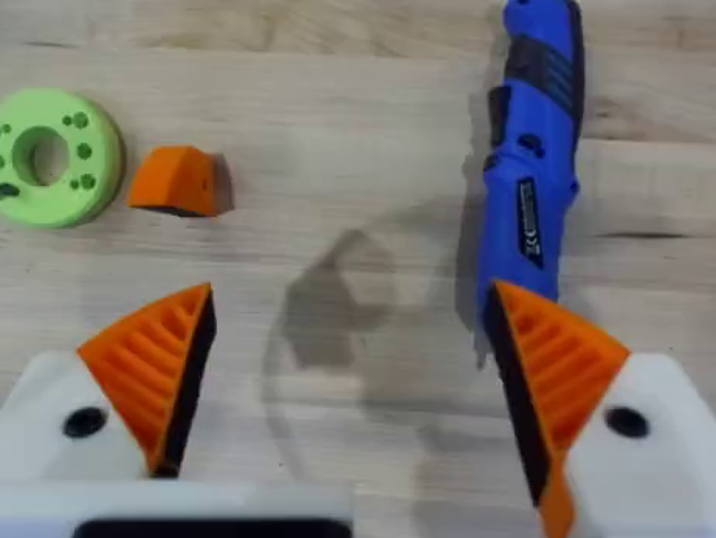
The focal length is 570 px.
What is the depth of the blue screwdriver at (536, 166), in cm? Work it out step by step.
True size ≈ 5.1 cm
Edges: (485, 163), (576, 170)
Size in the image = √((576 − 485)² + (170 − 163)²) = 91 px
Distance from the camera = focal length × true size ÷ size in the image = 570 × 5.1 ÷ 91 = 31.9 cm
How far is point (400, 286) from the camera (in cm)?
36.7
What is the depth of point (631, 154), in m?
0.356
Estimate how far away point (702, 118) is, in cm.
35.3
